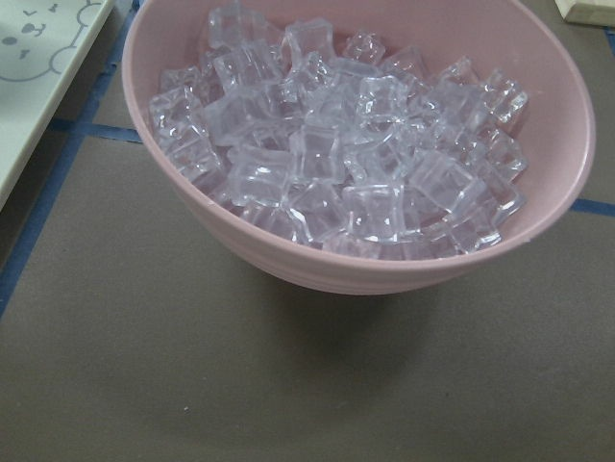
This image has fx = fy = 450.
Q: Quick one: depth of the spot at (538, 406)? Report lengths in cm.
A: About 22.3 centimetres.
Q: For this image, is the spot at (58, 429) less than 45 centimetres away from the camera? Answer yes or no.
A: Yes.
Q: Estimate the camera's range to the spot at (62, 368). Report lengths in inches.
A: About 8.1 inches.
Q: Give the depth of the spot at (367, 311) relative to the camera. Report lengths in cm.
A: About 23.8 centimetres.
